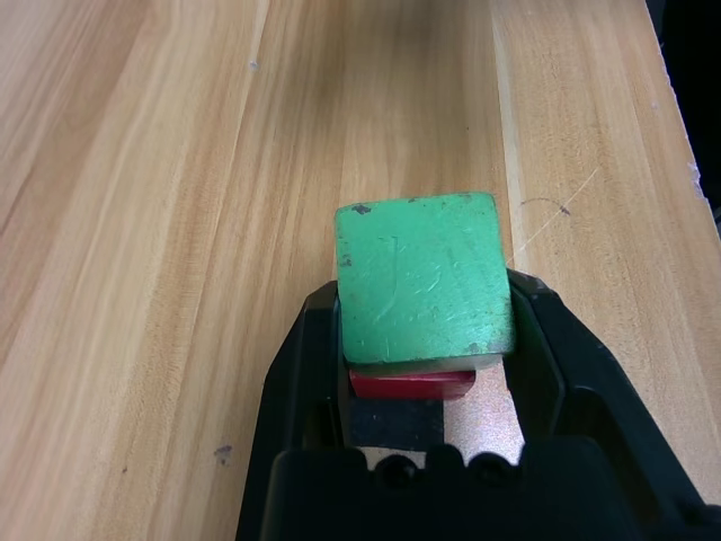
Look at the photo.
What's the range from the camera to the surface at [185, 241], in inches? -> 8.3 in
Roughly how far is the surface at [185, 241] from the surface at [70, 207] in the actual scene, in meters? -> 0.065 m
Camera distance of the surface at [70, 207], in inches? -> 8.7 in
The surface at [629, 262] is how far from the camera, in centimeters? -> 20.0 cm
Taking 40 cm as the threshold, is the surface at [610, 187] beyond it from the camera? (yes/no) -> No
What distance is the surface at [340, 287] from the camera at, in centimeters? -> 11.4 cm
